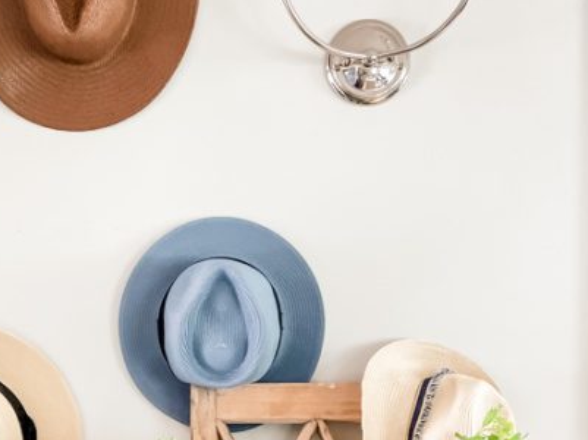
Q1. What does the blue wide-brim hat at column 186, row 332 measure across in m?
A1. I'd put it at 0.30 m.

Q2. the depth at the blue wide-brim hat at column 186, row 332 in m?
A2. Approximately 1.95 m.

